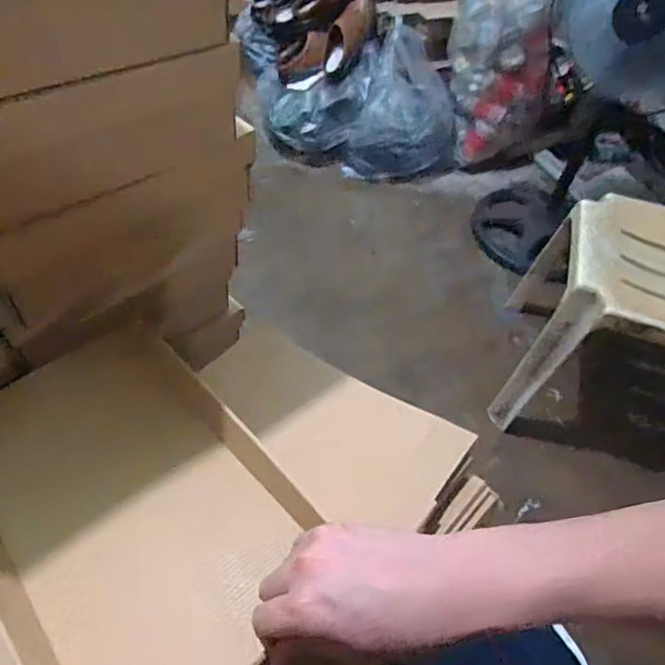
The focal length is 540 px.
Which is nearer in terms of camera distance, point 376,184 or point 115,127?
point 115,127

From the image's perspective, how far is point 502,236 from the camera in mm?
1612

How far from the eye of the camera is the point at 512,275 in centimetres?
155.1

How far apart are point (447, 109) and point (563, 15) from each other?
1.304ft

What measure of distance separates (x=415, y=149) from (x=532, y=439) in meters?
0.967

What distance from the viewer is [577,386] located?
138.4 cm

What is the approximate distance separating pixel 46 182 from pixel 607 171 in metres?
1.639

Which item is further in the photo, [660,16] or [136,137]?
[660,16]

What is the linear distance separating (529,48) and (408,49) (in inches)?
13.18

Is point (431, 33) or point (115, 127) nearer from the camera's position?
point (115, 127)

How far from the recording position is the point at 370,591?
1.038 feet

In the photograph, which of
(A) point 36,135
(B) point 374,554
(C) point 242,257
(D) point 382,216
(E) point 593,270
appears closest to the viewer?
(B) point 374,554

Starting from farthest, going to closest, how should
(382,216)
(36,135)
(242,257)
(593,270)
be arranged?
(382,216), (242,257), (593,270), (36,135)

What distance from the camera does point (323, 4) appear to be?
162.3 centimetres

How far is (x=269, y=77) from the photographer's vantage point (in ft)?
6.037

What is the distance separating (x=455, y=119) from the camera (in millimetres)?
1743

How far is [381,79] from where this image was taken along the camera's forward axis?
1.604 metres

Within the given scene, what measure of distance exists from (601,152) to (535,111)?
0.240m

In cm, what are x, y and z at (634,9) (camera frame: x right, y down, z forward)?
(58.7, -63.0, 108.1)

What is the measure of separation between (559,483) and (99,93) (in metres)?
1.136

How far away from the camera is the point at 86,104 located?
0.616 meters

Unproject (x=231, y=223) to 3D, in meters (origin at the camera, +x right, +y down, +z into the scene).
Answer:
(-0.144, -0.155, 0.763)

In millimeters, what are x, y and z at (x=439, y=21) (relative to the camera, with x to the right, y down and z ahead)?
(315, -925, 1625)
